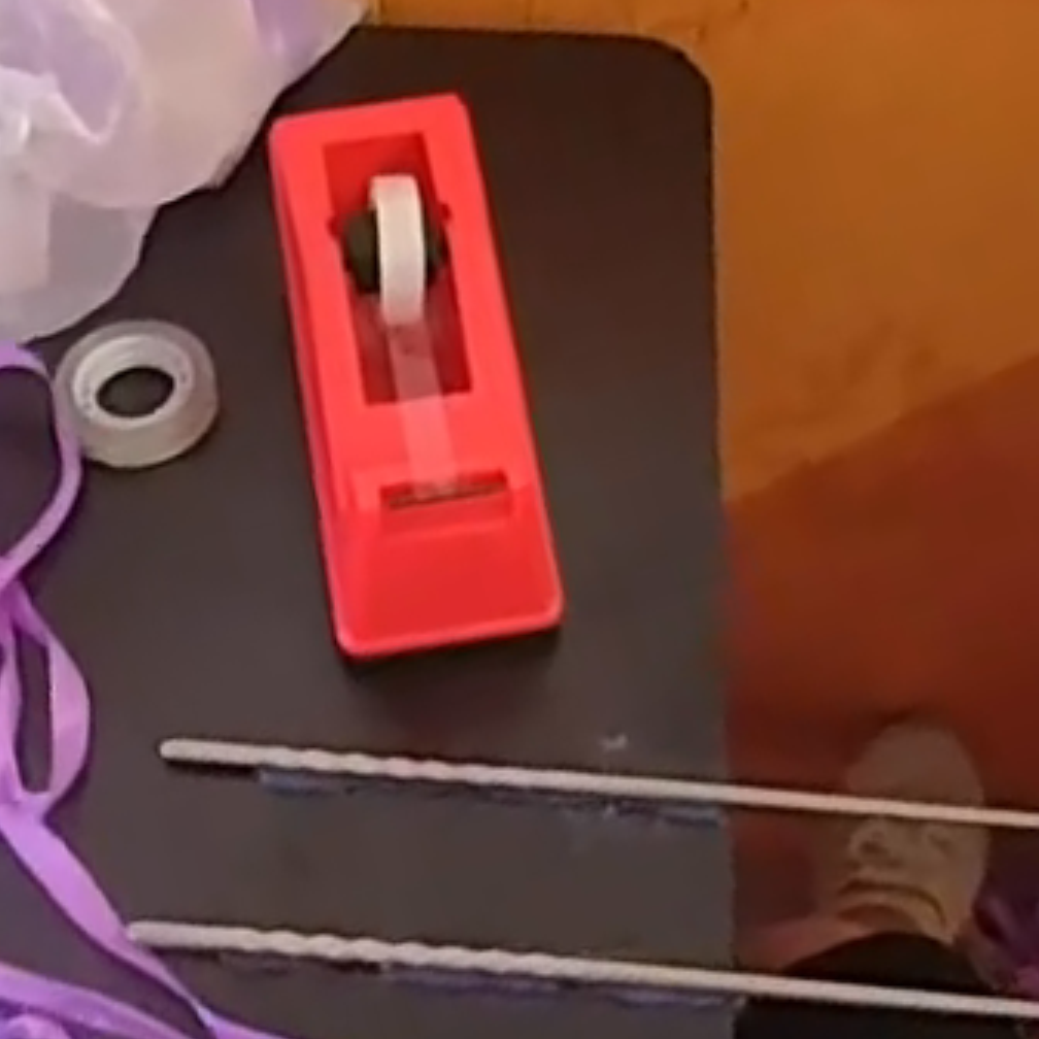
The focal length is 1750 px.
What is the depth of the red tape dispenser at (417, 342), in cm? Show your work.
Endpoints: (364, 104), (453, 649)
Real span ≈ 15.5 cm
Apparent span = sqrt((453 - 364)^2 + (649 - 104)^2) = 552 px
Distance = focal length * real span / apparent span = 1750 * 15.5 / 552 = 49.1 cm
